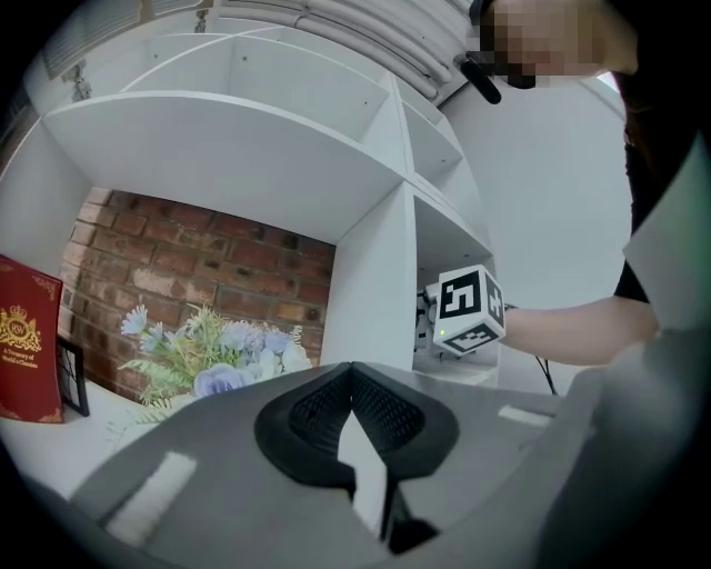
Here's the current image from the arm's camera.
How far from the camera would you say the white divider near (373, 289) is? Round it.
8 inches.
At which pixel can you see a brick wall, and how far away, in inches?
(199, 262), 12 inches
